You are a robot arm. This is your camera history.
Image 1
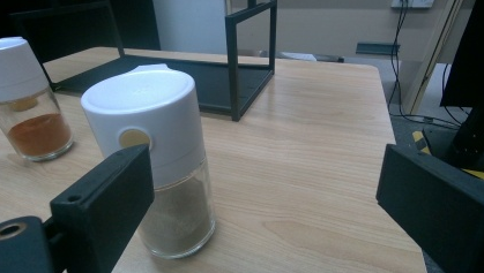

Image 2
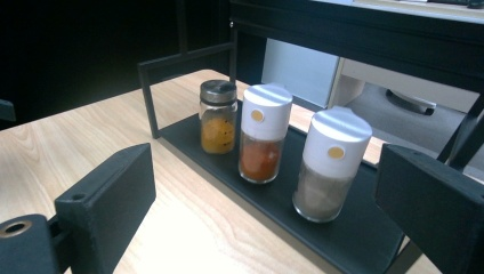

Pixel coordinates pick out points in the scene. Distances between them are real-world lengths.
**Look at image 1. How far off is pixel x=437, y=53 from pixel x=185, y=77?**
From pixel x=185, y=77 to pixel x=437, y=53 it is 172.4 centimetres.

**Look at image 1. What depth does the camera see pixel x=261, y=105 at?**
The camera is separated from pixel x=261, y=105 by 44.4 centimetres.

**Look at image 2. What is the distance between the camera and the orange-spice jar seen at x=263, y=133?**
The depth of the orange-spice jar seen at x=263, y=133 is 32.0 centimetres.

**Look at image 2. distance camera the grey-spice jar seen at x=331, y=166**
The grey-spice jar seen at x=331, y=166 has a depth from the camera of 26.8 centimetres.

